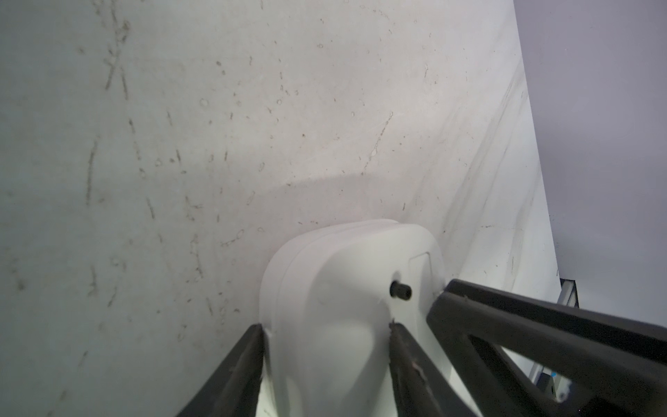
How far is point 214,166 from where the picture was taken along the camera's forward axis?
99mm

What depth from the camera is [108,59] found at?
0.081 metres

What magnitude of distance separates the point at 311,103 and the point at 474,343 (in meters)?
0.131

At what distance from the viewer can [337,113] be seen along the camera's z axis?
0.137 m

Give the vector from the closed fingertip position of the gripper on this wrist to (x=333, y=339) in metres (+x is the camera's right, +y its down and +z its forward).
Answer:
(0.002, -0.006, -0.013)

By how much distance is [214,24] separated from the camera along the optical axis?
101 millimetres

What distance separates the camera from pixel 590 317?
0.093 m

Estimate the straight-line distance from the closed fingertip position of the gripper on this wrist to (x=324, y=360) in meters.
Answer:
0.015

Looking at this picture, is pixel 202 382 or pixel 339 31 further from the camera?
pixel 339 31

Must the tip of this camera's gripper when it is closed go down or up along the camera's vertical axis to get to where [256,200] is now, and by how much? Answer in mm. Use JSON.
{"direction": "up", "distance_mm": 52}

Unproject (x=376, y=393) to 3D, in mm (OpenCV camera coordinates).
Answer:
(19, 70, 93)

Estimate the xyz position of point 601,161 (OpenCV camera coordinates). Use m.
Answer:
(0.423, -0.064, 0.361)

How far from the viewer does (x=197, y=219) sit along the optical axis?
0.094m

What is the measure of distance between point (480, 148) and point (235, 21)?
24.7 cm

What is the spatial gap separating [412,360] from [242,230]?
8.0 cm

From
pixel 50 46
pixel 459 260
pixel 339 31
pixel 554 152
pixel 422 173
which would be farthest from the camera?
pixel 554 152

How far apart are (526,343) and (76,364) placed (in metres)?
0.149

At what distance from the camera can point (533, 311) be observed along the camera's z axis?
9.9 cm

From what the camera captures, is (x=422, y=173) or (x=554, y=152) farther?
(x=554, y=152)

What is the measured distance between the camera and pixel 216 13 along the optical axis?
102mm

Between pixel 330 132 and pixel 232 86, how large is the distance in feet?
0.177

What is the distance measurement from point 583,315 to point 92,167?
18.9 cm

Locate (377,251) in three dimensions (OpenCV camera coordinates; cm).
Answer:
(2.0, 1.8, 9.7)

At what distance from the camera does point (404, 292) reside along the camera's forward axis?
0.325 feet

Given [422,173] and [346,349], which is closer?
[346,349]

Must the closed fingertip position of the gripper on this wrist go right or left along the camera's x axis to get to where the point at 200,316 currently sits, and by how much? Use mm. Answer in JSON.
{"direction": "left", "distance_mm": 51}

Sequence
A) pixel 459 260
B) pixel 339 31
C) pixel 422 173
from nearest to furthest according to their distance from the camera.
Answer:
pixel 339 31, pixel 422 173, pixel 459 260
